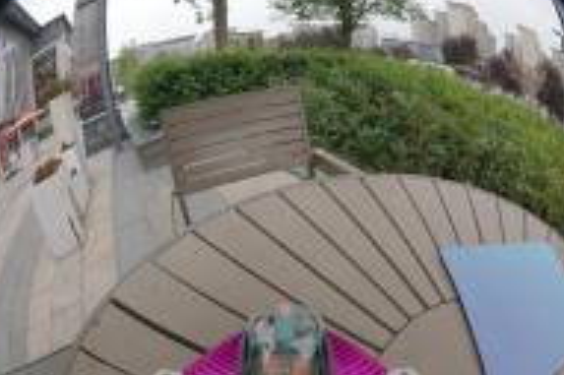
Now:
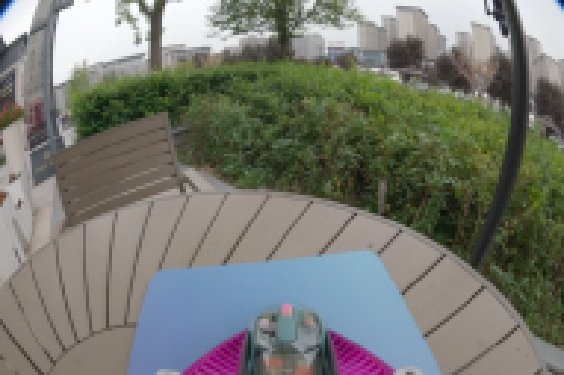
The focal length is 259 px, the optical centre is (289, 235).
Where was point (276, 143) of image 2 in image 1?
[362, 131]
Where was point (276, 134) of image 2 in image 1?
[360, 122]
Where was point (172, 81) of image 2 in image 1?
[246, 60]
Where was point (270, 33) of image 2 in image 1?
[333, 21]
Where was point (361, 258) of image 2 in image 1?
[544, 247]
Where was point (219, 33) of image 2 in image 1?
[283, 18]
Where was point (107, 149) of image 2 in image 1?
[233, 115]
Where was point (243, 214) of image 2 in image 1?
[462, 202]
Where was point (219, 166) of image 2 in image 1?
hidden
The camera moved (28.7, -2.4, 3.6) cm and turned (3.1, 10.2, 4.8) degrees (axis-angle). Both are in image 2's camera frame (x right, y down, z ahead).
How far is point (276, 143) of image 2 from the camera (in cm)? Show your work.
In image 1: (362, 131)
Lens distortion: too large to triangulate
Estimated depth ≈ 205.5 cm
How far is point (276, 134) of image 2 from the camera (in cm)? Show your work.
In image 1: (360, 122)
Lens distortion: too large to triangulate
Estimated depth ≈ 214.0 cm
